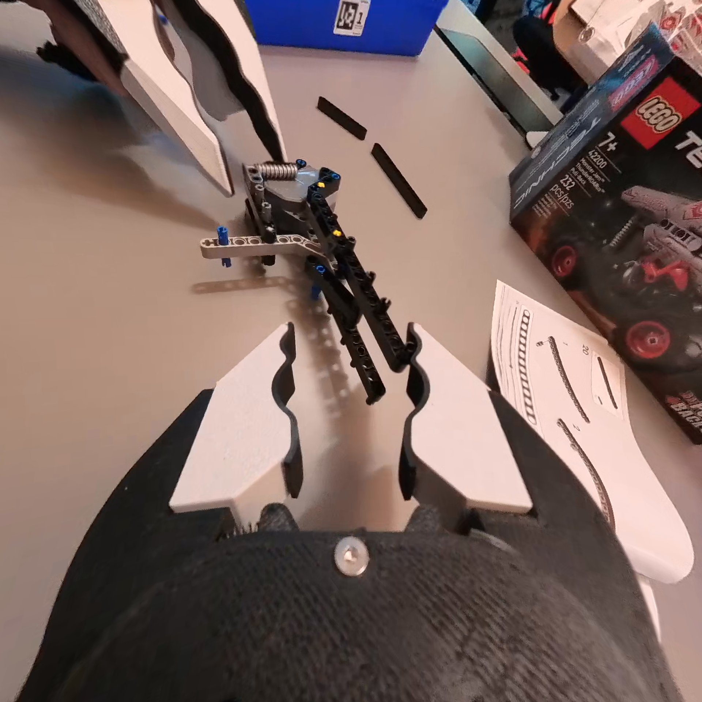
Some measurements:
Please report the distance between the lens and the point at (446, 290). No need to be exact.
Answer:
Around 24 cm
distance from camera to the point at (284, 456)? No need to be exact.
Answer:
Around 7 cm
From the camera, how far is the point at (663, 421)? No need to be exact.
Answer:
Around 26 cm
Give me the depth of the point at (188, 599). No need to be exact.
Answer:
Around 4 cm
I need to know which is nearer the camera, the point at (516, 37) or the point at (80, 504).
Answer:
The point at (80, 504)
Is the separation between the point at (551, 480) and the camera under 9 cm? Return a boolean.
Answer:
True
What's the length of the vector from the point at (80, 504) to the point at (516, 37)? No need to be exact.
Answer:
Around 269 cm
